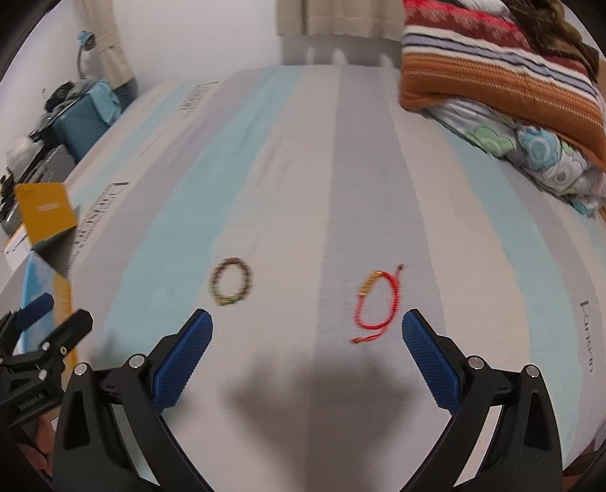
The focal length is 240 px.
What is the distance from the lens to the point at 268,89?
656 mm

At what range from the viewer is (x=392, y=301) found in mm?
250

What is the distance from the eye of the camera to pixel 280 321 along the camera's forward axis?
0.246 m

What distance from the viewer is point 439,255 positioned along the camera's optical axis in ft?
0.927

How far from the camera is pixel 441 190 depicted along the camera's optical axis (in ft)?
1.193

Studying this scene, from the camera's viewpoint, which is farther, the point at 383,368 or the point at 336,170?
the point at 336,170

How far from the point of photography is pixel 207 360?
0.221 metres

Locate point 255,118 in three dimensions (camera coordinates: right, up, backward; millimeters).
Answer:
(-126, 333, -545)

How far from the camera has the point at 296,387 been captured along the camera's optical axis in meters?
0.204

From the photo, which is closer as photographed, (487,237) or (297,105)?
(487,237)

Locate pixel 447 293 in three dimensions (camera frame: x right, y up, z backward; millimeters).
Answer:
(179, -58, -249)

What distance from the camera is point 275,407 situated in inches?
7.56

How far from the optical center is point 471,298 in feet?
0.788

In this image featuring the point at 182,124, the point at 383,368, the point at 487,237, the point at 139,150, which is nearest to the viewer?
the point at 383,368

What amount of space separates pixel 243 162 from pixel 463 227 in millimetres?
414

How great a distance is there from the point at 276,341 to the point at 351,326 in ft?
0.267

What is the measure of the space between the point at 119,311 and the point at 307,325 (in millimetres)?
270

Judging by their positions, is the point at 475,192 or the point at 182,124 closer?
the point at 475,192

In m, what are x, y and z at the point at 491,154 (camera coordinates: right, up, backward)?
(0.514, 0.253, -0.454)

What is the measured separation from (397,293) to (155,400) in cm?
25.6

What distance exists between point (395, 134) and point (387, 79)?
1.268ft

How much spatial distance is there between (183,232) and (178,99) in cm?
73.6

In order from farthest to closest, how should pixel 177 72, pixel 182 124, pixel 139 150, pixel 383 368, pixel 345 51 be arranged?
pixel 177 72
pixel 345 51
pixel 182 124
pixel 139 150
pixel 383 368
